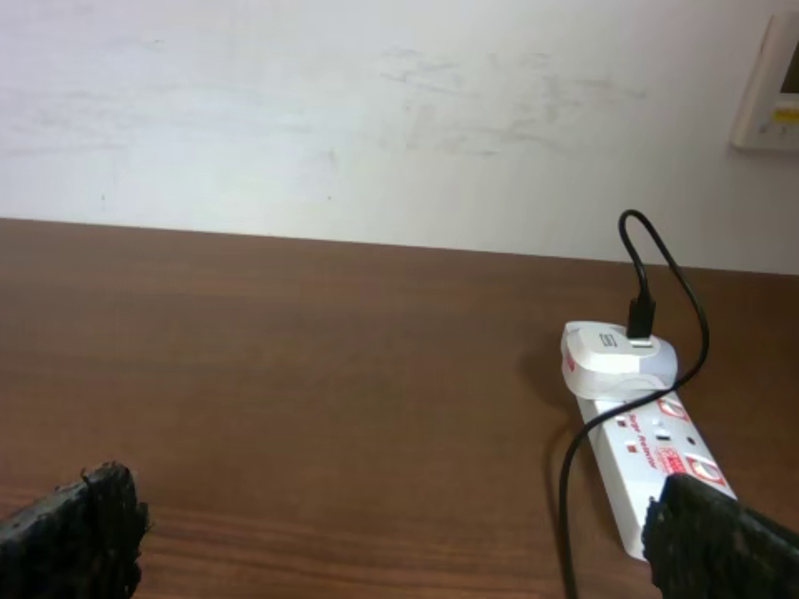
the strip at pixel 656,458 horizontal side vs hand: Right.
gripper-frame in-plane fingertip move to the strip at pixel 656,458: Right 147 mm, down 143 mm.
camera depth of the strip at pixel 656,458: 311 mm.
